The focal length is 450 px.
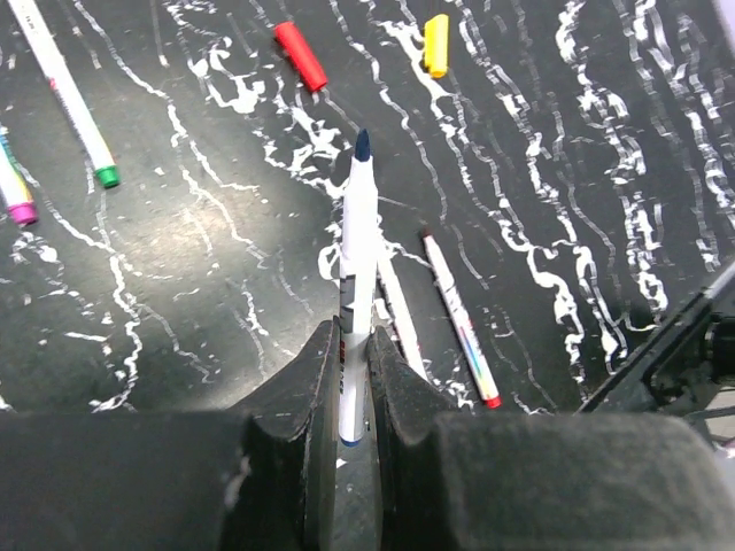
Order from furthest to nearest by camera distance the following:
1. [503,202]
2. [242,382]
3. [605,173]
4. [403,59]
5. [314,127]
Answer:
[605,173]
[503,202]
[403,59]
[314,127]
[242,382]

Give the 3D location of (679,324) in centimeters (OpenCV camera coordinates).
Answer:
(29.8, 4.3, 41.5)

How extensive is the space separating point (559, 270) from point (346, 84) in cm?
21.7

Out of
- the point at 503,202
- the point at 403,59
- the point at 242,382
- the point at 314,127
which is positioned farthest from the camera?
the point at 503,202

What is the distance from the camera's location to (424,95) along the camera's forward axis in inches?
12.47

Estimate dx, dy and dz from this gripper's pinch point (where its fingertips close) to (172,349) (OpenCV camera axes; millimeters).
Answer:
(-98, 19, 92)

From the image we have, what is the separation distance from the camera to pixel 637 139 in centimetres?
40.9

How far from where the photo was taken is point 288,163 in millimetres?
274

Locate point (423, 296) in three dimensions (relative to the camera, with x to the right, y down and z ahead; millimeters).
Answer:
(43, 12, 306)

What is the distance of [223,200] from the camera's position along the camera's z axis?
25.7cm

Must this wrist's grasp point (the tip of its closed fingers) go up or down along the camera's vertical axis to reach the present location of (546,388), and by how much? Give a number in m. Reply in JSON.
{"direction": "down", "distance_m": 0.066}

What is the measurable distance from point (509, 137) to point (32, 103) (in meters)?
0.306

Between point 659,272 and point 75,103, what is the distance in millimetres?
464

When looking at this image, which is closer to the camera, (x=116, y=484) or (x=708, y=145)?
(x=116, y=484)

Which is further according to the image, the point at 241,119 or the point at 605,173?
the point at 605,173

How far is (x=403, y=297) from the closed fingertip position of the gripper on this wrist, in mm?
153

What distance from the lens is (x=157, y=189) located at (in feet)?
0.797

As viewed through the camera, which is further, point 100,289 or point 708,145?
point 708,145

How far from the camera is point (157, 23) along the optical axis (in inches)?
9.77

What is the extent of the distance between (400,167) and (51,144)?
20.0 centimetres

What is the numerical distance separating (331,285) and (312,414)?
0.662ft

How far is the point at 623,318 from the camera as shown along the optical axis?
1.265 ft

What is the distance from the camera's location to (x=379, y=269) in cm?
29.0

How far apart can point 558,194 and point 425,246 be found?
13.8 centimetres

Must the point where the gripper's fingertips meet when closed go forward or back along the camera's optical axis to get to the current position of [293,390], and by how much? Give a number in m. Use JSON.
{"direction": "back", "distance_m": 0.058}

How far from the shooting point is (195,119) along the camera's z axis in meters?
0.253

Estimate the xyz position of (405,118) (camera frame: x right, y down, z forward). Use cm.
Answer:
(3.2, -11.0, 31.0)
